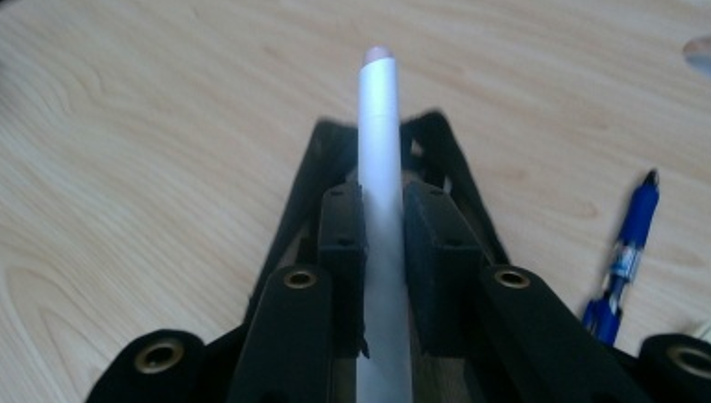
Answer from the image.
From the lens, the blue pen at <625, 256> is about 198 mm away.
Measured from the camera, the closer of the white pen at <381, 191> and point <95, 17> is the white pen at <381, 191>.
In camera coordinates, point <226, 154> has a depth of 258 mm.
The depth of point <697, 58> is 281 mm.
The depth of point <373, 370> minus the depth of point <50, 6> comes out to -277 mm.
